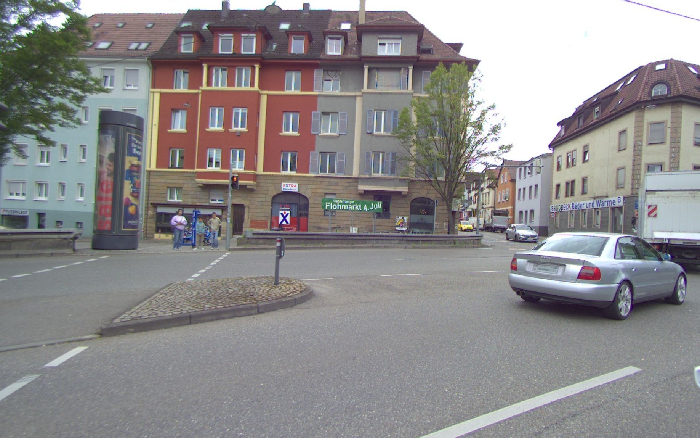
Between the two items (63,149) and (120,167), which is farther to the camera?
(63,149)

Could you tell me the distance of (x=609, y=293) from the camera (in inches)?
236

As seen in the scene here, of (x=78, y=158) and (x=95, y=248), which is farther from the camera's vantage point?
(x=78, y=158)

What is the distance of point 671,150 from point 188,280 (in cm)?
3681

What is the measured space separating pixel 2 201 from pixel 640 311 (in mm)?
44765

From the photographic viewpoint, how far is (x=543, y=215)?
49193 mm

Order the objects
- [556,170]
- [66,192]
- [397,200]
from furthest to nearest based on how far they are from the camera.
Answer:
1. [556,170]
2. [66,192]
3. [397,200]

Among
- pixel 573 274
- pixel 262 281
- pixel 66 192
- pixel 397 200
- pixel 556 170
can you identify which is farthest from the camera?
pixel 556 170

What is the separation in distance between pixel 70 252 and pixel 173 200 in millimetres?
21413

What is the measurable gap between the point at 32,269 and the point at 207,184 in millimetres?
23872

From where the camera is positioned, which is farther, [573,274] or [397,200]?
[397,200]

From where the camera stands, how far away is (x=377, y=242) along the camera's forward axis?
63.0 feet

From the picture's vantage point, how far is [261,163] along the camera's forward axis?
3153 cm

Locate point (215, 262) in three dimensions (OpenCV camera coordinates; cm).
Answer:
(-397, 123, 1103)

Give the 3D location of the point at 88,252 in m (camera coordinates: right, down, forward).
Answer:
(-8.51, 1.04, 12.16)

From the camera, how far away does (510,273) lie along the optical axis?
21.0 ft

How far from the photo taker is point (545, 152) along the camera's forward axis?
49.2 metres

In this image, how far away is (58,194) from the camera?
33.0 m

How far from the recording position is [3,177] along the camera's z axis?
33.3 m

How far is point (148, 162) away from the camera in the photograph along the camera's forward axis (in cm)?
3227

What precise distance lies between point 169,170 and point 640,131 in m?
39.6

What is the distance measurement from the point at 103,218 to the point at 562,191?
44.5 meters

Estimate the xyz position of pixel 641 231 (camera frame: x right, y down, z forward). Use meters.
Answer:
(10.52, 0.41, 13.60)
